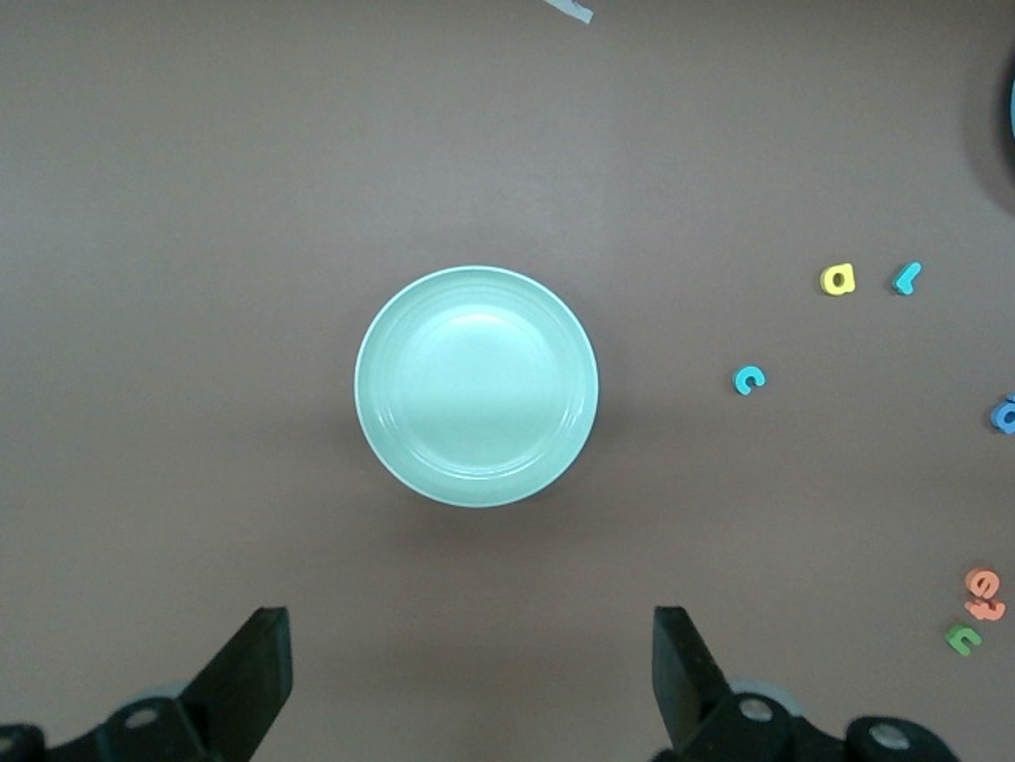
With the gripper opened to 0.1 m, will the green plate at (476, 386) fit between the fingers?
No
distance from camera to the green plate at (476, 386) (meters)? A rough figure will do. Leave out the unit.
0.52
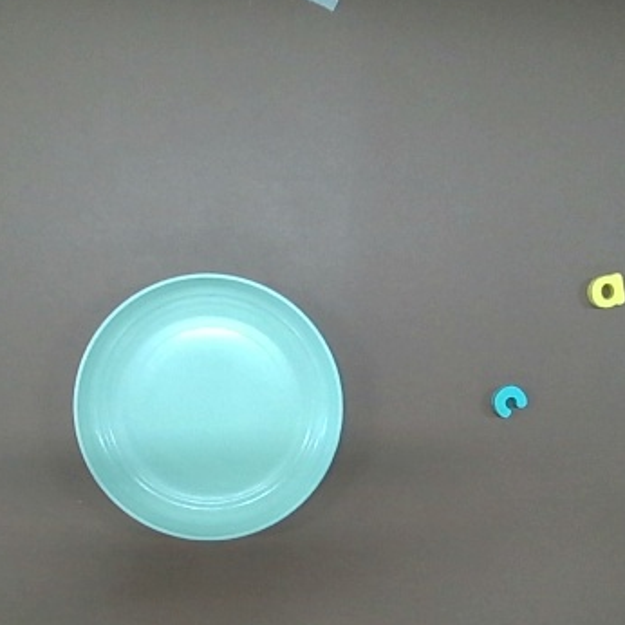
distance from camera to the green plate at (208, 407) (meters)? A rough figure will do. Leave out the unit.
0.53
